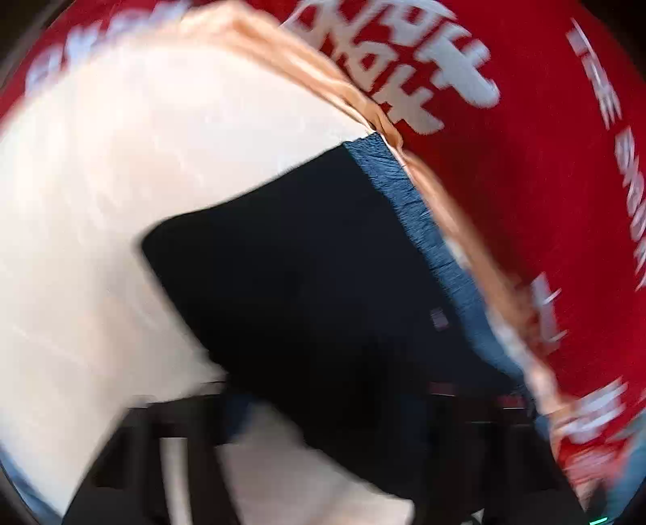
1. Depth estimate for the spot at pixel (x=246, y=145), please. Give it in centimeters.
about 15.8 centimeters
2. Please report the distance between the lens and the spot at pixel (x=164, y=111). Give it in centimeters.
about 13.1 centimeters
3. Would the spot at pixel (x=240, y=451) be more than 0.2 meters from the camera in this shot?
no
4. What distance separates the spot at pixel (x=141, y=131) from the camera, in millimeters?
about 121 millimeters
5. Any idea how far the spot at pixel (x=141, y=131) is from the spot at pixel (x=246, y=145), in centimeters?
about 8.4 centimeters
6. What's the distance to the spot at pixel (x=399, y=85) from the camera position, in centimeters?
about 15.8 centimeters
